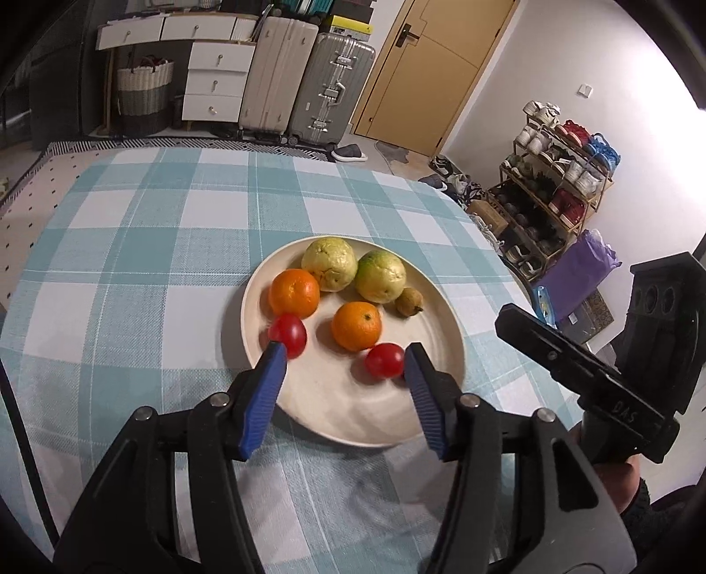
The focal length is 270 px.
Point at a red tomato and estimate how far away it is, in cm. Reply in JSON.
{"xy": [287, 330], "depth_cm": 21.3}
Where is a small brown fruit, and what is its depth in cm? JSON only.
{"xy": [410, 301], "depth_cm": 29.4}
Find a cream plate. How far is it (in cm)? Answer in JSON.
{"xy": [329, 393], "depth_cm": 21.6}
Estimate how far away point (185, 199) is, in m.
0.32
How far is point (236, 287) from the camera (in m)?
0.26
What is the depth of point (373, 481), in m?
0.18
